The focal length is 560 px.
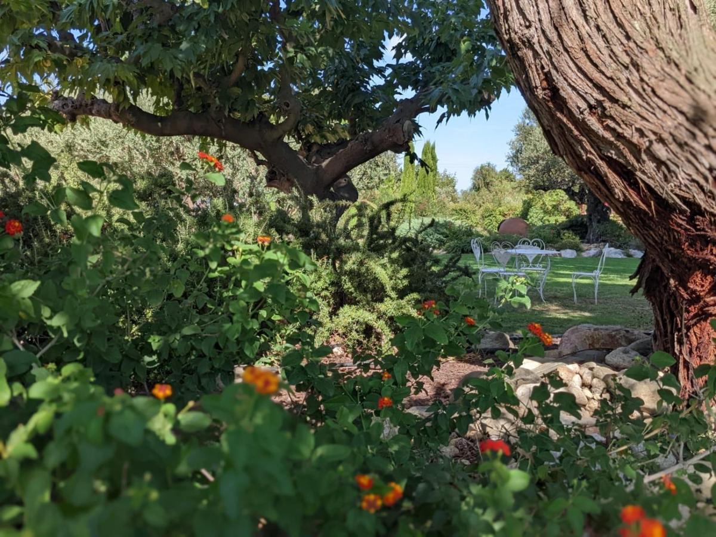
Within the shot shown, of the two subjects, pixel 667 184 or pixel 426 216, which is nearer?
pixel 667 184

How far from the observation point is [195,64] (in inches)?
170

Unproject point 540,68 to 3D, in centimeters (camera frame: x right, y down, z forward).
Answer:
(68, -75, 208)

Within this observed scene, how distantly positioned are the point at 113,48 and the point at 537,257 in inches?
480

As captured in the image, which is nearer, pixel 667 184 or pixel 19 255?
pixel 19 255

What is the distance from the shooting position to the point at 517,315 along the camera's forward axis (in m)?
7.24

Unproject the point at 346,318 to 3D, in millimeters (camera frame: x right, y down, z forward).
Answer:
(-92, 414, 4629)

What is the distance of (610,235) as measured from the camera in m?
18.8

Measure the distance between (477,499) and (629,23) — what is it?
5.45ft

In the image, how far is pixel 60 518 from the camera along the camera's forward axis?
0.68 m

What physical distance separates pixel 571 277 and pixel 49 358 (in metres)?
11.0

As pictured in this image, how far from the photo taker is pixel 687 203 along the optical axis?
202 centimetres

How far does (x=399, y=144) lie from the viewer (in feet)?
19.0

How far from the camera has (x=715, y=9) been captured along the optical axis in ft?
11.1

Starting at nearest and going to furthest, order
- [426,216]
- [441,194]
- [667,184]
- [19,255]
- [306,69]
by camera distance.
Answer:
[19,255], [667,184], [306,69], [426,216], [441,194]

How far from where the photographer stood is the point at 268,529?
98 cm

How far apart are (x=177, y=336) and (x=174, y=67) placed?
3.00 metres

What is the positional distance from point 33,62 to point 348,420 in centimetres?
434

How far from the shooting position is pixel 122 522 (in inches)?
26.5

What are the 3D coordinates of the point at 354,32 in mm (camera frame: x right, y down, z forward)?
(-32, -1972, 4652)

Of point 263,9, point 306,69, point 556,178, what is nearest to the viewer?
point 263,9

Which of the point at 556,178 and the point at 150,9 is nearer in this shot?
the point at 150,9

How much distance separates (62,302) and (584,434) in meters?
1.70
